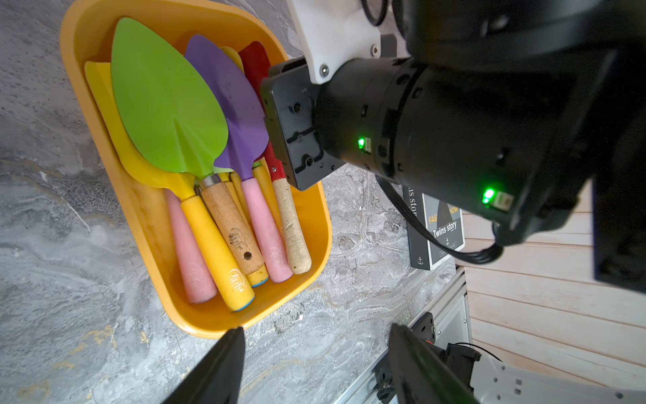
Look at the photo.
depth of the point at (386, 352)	41.0 centimetres.
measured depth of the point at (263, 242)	21.0 centimetres.
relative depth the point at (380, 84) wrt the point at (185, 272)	-9.1 centimetres.
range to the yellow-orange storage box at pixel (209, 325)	17.8 centimetres.
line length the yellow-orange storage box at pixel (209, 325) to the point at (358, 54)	20.4 centimetres.
